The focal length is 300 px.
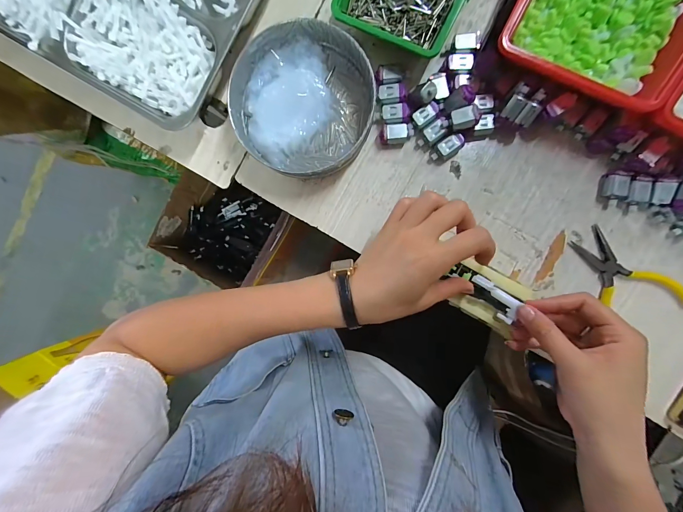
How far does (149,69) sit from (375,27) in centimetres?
22.9

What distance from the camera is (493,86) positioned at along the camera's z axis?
0.962 ft

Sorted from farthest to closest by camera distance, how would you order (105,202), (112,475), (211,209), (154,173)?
(105,202) → (154,173) → (211,209) → (112,475)

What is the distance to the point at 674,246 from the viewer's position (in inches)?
11.89

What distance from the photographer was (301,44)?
30.0cm

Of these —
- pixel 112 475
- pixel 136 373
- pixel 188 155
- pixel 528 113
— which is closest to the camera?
pixel 112 475

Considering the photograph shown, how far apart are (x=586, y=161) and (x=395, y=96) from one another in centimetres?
20.6

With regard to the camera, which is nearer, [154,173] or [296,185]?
[296,185]

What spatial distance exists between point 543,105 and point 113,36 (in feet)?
1.408

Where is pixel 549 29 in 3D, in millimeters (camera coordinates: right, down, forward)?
(183, -199, 259)

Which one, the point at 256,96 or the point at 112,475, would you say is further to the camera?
the point at 256,96

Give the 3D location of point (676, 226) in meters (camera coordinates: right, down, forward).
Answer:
(0.334, -0.029, 0.294)

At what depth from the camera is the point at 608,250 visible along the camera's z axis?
0.981ft

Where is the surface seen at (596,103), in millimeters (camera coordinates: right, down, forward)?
(238, -142, 275)

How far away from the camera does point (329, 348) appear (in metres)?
0.352

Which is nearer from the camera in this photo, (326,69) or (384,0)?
(384,0)

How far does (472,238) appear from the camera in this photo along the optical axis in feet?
0.725

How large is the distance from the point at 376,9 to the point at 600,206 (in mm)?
296

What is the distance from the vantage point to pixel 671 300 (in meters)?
0.303

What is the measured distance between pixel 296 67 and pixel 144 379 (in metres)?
0.317

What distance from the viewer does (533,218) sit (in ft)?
1.014

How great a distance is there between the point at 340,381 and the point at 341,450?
88 mm

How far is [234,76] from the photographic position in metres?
0.288
